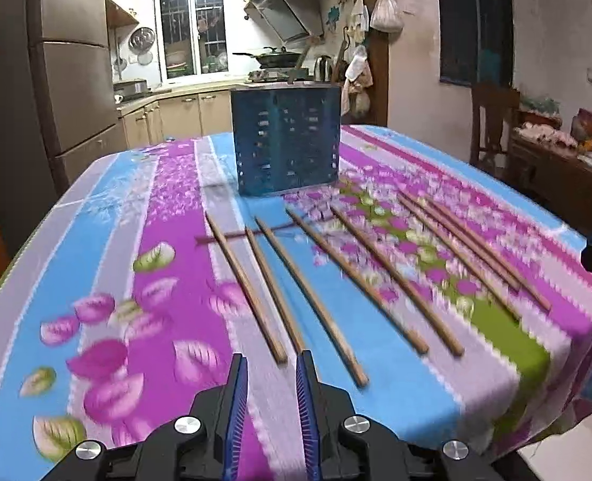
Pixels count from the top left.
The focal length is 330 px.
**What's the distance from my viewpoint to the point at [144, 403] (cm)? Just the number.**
16.5

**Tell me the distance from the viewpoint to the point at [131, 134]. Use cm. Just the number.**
169.6

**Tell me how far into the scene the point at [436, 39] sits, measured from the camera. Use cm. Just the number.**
149.9

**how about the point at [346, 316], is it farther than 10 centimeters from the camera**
Yes.

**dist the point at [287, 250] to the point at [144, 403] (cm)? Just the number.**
18.9

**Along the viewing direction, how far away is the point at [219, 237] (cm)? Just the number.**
32.9

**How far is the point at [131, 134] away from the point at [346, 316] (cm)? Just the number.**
189.9

